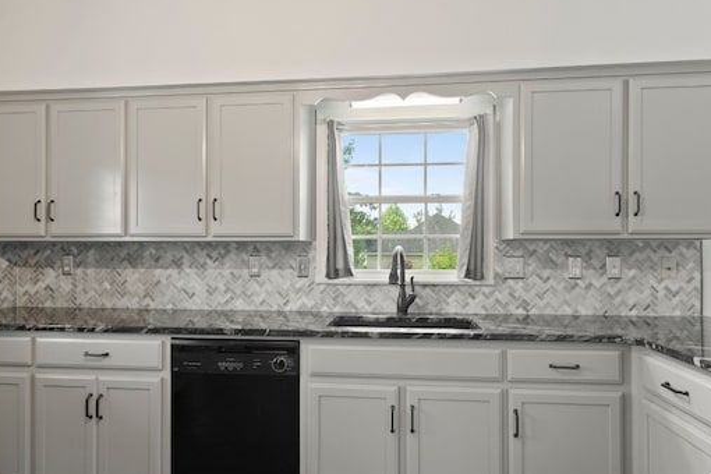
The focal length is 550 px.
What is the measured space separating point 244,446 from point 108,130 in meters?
1.83

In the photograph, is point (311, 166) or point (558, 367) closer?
point (558, 367)

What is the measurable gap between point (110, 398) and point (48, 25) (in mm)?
2091

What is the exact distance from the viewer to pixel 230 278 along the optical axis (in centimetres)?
325

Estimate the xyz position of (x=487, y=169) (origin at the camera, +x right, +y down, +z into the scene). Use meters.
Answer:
(0.75, -0.38, 3.15)

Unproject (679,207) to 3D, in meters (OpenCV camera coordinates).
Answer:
(1.54, -0.14, 2.65)

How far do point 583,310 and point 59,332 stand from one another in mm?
2719

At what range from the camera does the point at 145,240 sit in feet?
9.81

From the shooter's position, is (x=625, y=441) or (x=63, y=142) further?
(x=63, y=142)

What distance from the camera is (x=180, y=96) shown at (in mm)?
2969

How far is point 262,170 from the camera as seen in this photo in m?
2.90

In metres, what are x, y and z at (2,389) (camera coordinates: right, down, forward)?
(-1.74, 0.75, 2.67)

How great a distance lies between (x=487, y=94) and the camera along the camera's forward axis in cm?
281

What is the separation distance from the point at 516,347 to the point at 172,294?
6.62 feet

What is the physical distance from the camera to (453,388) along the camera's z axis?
2.42 meters

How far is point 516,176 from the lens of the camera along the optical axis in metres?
2.78

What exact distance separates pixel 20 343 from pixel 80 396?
0.40 metres

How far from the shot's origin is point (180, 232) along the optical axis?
2953 mm

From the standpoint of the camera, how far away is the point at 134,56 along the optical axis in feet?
9.92

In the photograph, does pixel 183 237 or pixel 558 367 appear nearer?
pixel 558 367

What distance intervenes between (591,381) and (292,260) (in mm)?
1707
